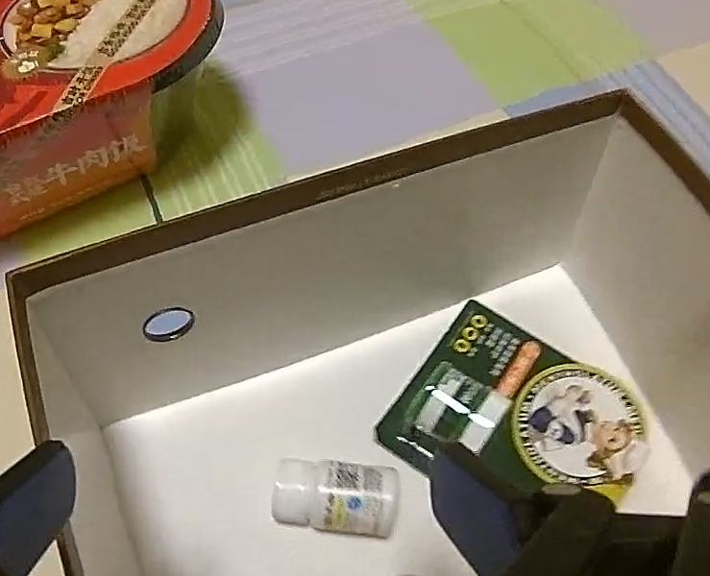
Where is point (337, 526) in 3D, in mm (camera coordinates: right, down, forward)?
(-5, 91, 264)

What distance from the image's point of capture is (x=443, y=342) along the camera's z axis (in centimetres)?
32.7

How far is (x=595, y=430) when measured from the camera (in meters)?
0.307

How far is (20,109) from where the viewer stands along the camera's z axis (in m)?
0.278

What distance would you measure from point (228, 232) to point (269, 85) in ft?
0.715

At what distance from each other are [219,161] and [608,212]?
20.7cm

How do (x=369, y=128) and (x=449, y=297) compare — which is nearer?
(x=449, y=297)

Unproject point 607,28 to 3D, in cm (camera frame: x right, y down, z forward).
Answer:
(19.0, -18.7, 48.0)

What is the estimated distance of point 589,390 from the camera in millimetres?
319

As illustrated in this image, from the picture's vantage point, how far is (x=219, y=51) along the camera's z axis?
17.36 inches

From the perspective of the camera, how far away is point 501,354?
1.074 feet

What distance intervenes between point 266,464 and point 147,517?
0.179ft

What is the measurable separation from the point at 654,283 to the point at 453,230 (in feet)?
0.300

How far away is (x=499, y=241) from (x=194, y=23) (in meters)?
0.172

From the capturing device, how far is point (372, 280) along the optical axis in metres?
0.291

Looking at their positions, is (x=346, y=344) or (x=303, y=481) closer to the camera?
(x=303, y=481)

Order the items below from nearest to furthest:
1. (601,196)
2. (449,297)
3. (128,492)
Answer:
(128,492), (601,196), (449,297)

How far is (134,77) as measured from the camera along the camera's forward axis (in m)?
0.294

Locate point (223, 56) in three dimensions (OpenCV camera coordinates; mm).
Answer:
(-82, -149, 438)

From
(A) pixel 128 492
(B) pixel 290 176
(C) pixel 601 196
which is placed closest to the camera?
(A) pixel 128 492

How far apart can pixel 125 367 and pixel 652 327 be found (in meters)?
0.224

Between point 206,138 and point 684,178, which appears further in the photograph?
point 206,138

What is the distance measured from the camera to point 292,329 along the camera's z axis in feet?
0.968
